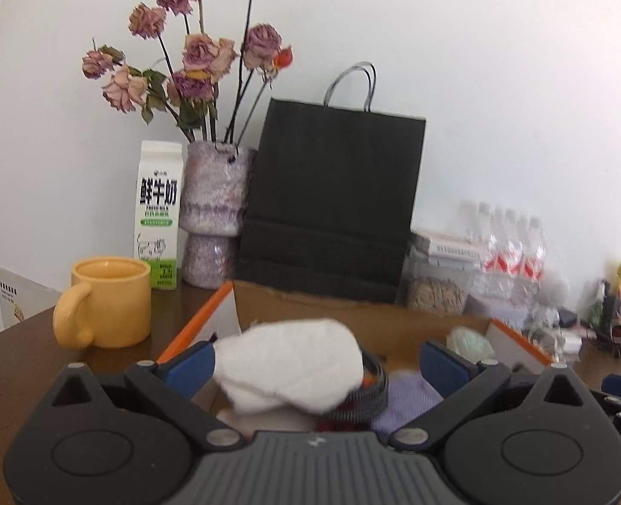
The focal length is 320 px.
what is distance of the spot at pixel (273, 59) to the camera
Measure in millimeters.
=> 356
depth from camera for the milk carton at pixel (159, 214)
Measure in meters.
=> 0.454
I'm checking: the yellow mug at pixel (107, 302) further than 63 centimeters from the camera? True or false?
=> False
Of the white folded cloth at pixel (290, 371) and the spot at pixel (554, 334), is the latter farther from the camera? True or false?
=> True
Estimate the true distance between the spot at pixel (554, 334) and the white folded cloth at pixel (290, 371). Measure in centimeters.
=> 53.3
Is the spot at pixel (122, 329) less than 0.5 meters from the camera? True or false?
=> True
